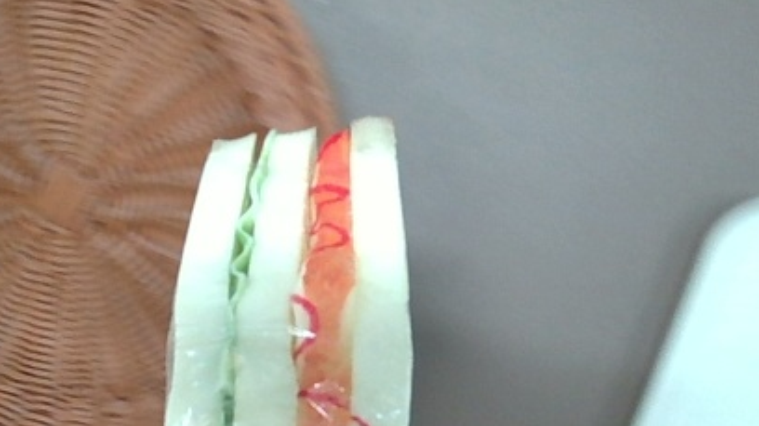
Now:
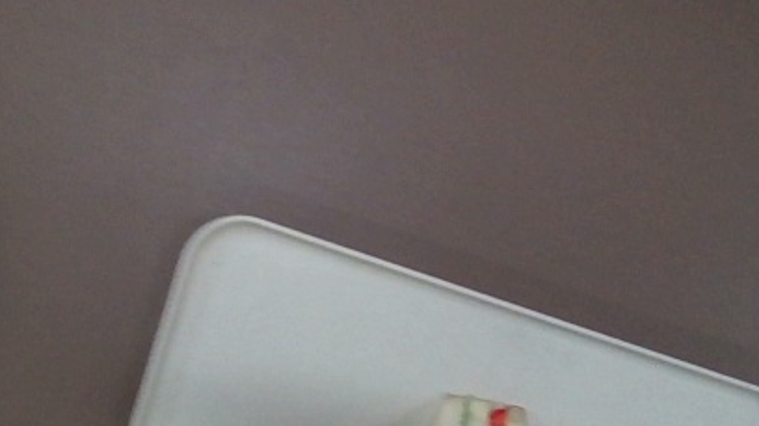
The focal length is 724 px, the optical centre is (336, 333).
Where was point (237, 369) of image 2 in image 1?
[751, 370]
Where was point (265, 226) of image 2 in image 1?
out of view
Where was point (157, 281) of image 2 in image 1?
[666, 274]
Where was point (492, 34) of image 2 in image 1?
out of view
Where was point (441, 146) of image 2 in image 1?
out of view
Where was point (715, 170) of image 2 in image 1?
out of view
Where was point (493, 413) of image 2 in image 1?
out of view
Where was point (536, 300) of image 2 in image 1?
out of view
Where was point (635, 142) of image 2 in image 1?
out of view
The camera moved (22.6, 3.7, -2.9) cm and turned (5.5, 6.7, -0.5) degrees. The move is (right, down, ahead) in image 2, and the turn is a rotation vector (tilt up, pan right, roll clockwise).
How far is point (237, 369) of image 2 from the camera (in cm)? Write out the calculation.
Same point in image 1: (751, 370)
Lens distortion: small
With the camera's turn undone = (751, 370) rotated by (-5.5, -6.7, 0.5) degrees = (648, 439)
Parallax in x = 648 - 237 = 411 px
Pixels from centre = 648 - 336 = 312 px
Depth = (focal length * move right - pixels from centre * move ahead) / parallax = (724 * 22.6 - 312 * (-2.9)) / 411 = (16362.4 - (-904.8)) / 411 = 17267.2 / 411 = 42.0 cm
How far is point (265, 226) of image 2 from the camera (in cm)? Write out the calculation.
Same point in image 1: out of view, so can't triangulate
Estimated depth ~ 40.8 cm
